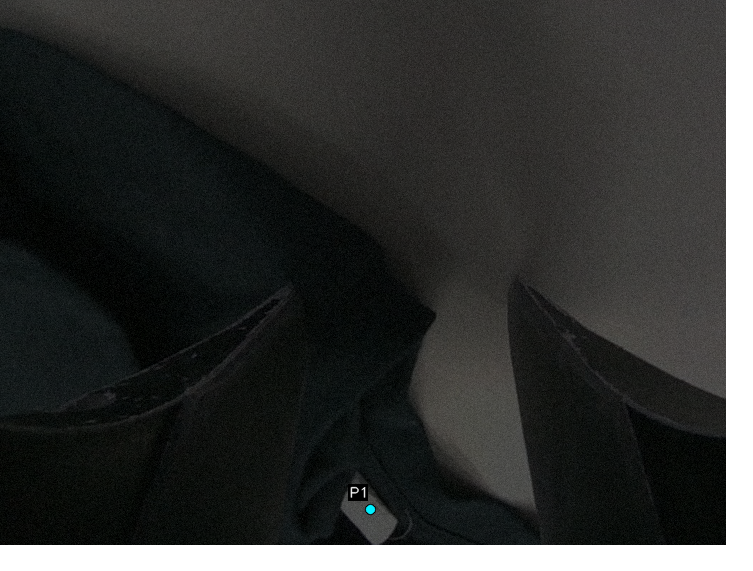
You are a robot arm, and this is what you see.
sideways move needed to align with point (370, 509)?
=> Left 14 mm.
